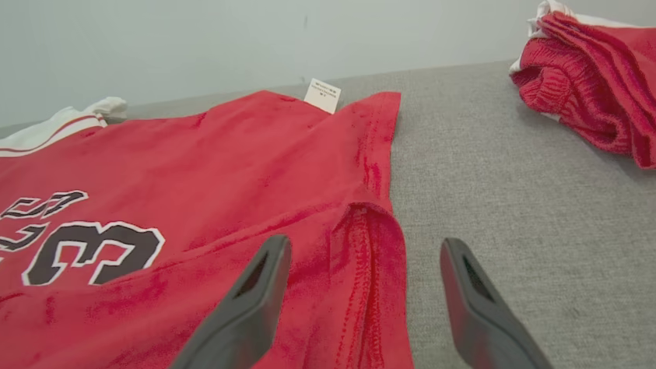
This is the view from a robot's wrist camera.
1. Which is farther from the spot the photo was taken from, point (577, 54) or point (163, 300)? Reply in plain English.
Looking at point (577, 54) and point (163, 300), the one further back is point (577, 54).
2. Which is farther from the spot the photo was taken from, point (85, 241) or point (57, 321)? Reply in plain English.
Looking at point (85, 241) and point (57, 321), the one further back is point (85, 241).
3. Which is farther from the spot the photo was taken from, point (612, 346) or point (240, 179)? Reply in plain English.
Looking at point (612, 346) and point (240, 179), the one further back is point (240, 179).
4. Can you tell how far point (121, 5) is from the camera? Reply in plain English.
In this image, the depth of point (121, 5) is roughly 25 inches.
5. How distant is point (121, 5) from point (577, 54)? Reply in plain English.
Measured point to point, point (577, 54) and point (121, 5) are 26 inches apart.
